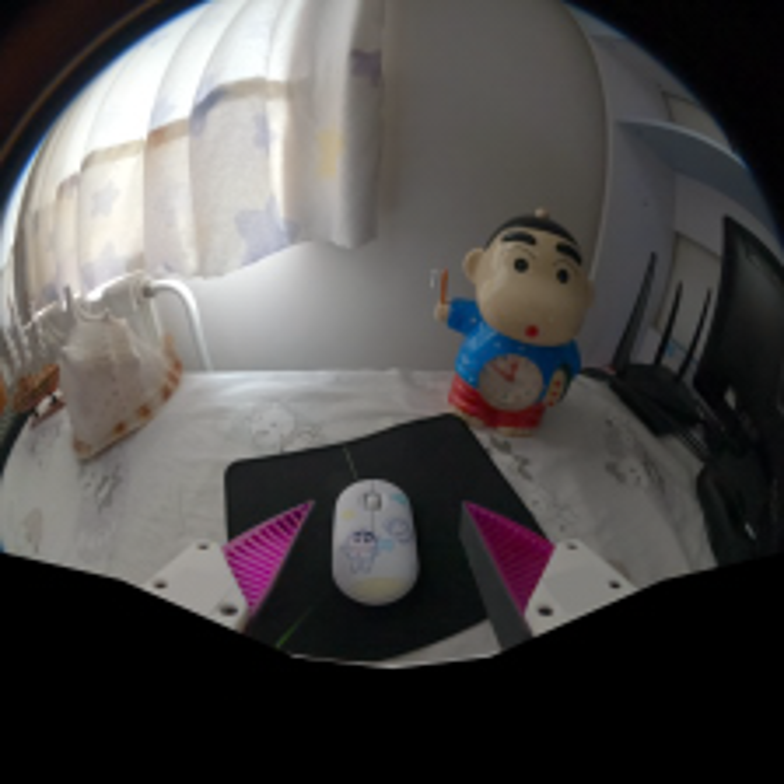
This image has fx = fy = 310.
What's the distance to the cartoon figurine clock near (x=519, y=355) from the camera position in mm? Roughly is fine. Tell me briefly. Maybe 267 millimeters.
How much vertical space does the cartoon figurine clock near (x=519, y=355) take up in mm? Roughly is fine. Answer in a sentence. It stands 211 millimeters high.
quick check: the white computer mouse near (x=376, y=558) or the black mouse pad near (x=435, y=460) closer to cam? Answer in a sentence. It looks like the white computer mouse is nearer.
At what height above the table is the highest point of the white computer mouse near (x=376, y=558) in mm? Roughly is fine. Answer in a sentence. It reaches 31 millimeters.
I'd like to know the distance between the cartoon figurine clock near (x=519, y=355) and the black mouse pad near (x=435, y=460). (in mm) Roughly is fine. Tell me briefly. About 127 millimeters apart.
